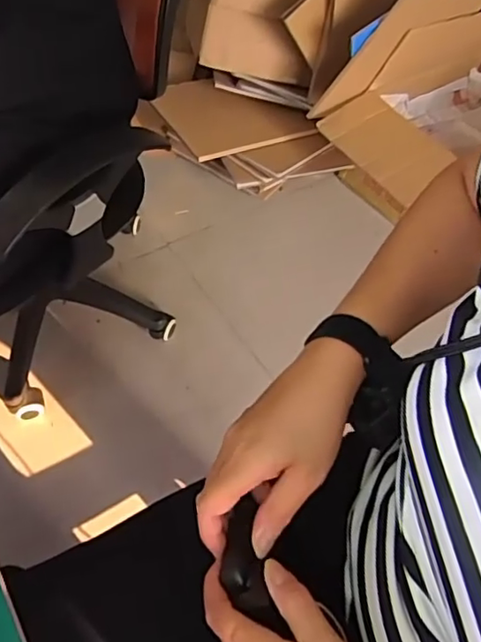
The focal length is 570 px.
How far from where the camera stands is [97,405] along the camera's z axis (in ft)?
3.675

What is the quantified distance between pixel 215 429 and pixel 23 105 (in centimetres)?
69.5

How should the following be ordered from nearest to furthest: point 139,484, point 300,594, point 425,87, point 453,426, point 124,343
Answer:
point 453,426, point 300,594, point 139,484, point 124,343, point 425,87

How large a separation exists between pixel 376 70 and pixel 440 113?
17.74 inches

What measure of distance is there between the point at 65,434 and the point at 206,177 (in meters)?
0.781

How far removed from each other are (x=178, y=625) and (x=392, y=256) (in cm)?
33.0

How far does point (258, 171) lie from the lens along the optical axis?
139.1cm

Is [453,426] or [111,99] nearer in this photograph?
[453,426]

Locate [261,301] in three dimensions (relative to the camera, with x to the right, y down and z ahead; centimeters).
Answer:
(4.4, -5.0, 132.5)

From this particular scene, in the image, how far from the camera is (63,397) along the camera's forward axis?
111.2cm

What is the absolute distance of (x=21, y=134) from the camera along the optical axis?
0.689m

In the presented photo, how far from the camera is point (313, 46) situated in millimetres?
1294

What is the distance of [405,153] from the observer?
1.286 meters

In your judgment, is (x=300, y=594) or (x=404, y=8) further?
(x=404, y=8)

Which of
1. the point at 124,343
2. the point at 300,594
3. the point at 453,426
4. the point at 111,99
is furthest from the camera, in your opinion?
the point at 124,343

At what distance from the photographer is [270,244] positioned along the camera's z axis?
55.78 inches

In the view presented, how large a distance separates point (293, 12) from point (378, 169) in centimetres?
39.5

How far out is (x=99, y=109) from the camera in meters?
0.754

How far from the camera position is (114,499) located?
3.422ft

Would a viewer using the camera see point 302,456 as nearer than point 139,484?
Yes

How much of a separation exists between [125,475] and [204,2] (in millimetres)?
1326

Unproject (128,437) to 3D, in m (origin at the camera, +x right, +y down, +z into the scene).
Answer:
(-0.215, 0.213, 1.100)

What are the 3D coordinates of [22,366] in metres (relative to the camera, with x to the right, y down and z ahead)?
(-0.428, 0.086, 1.107)
